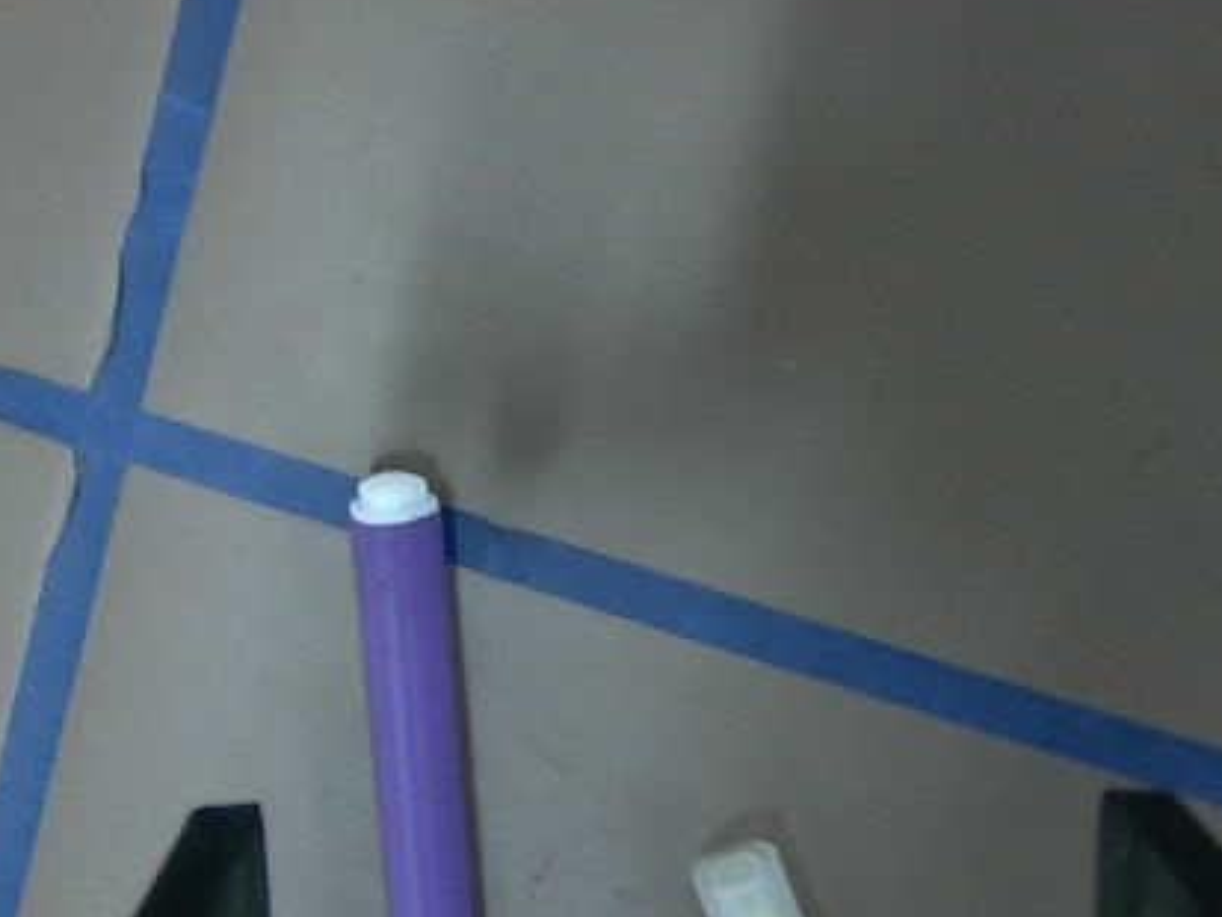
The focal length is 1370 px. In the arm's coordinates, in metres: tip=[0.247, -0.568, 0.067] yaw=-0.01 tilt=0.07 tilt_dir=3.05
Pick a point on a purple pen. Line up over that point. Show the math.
Purple pen: at (403, 590)
Where the gripper would land: (675, 621)
Offset right in the picture ≈ -0.044 m
Offset up in the picture ≈ 0.009 m
Picture right, in the arm's axes = (cos(yaw), sin(yaw)) = (cos(-0.01), sin(-0.01)) = (1.000, -0.010)
Picture up, in the arm's axes = (-sin(yaw), cos(yaw)) = (0.010, 1.000)
Move = offset right * picture right + offset up * picture up = -0.044 * (1.000, -0.010) + 0.009 * (0.010, 1.000) = (-0.044, 0.009) m
New position = tip + move = (0.247, -0.568) + (-0.044, 0.009) = (0.203, -0.559) m
Length of the move = sqrt((-0.044)^2 + 0.009^2) = 0.045 m
Lined up to begin with (within 0.02 m)? 0.045 >= 0.02, so no
